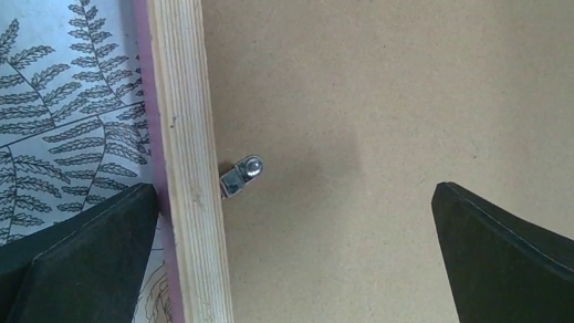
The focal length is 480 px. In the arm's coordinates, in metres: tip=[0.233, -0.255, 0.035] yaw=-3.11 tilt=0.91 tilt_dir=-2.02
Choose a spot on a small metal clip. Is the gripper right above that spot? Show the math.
Small metal clip: pixel (244, 172)
Going straight down, the gripper lands at: (265, 175)
Gap right in the picture ≈ -0.008 m
Gap up in the picture ≈ 0.002 m
Picture right, in the arm's axes = (cos(yaw), sin(yaw)) = (cos(-3.11), sin(-3.11)) = (-1.000, -0.032)
Picture up, in the arm's axes = (-sin(yaw), cos(yaw)) = (0.032, -1.000)
Move = gap right × picture right + gap up × picture up = -0.008 × (-1.000, -0.032) + 0.002 × (0.032, -1.000) = (0.008, -0.002) m
Goal = tip + move = (0.233, -0.255) + (0.008, -0.002) = (0.241, -0.257) m
Distance to move = √(0.008² + (-0.002)²) = 0.008 m
Lined up (within 0.02 m)? 0.008 < 0.02, so yes
